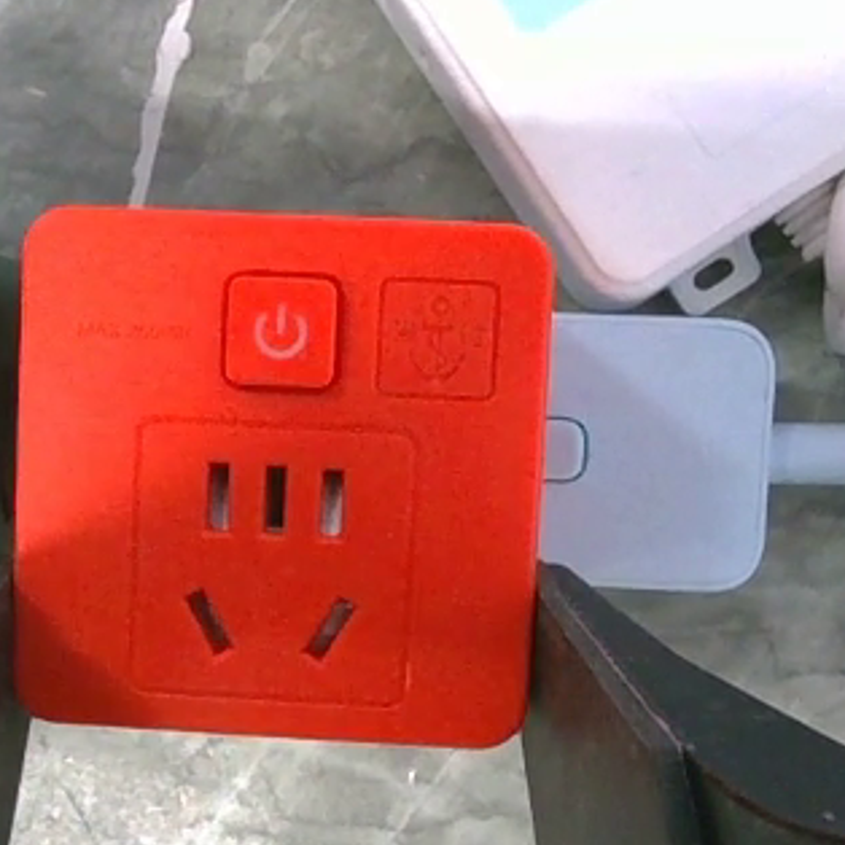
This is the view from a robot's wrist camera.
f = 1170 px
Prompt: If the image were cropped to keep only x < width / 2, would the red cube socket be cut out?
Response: no

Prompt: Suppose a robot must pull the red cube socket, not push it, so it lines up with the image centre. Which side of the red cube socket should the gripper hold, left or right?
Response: right

